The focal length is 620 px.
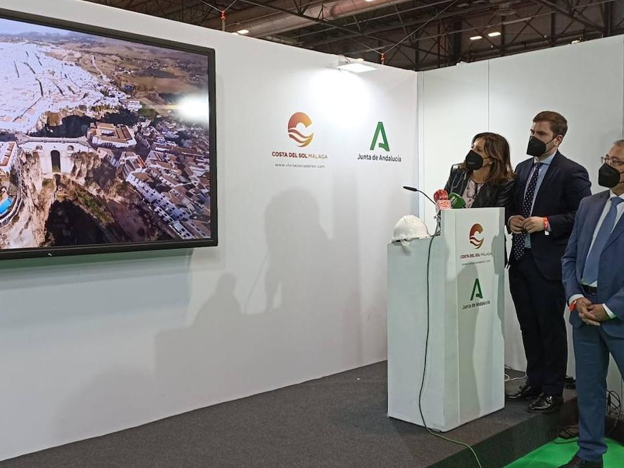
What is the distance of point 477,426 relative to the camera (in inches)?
130

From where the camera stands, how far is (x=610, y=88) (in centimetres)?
407

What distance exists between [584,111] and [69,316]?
11.5 ft

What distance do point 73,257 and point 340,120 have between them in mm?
2177

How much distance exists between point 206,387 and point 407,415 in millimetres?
1262

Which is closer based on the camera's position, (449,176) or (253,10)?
(449,176)

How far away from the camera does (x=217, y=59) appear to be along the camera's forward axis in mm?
3810

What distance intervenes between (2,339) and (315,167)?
2262 mm

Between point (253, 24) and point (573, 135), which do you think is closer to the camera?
point (573, 135)

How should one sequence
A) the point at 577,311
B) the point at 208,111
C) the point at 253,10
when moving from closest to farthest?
the point at 577,311, the point at 208,111, the point at 253,10

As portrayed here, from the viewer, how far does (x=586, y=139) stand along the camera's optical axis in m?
4.20

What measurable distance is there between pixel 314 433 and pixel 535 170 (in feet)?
6.38

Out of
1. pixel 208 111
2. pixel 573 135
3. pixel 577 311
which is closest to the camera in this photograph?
pixel 577 311

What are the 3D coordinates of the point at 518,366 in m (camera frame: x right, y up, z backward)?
(1.53, -0.98, -4.52)

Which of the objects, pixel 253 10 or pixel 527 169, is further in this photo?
pixel 253 10

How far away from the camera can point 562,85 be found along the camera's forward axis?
432 cm

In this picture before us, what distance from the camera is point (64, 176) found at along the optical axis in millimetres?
3065

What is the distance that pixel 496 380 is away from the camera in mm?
3529

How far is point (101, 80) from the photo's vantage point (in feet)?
10.5

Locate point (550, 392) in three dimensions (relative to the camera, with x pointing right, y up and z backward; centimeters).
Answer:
(137, -91, -350)

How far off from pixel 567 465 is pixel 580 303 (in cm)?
84

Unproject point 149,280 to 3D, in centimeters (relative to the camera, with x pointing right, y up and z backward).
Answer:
(-92, -26, -354)

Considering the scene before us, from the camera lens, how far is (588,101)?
4189 millimetres
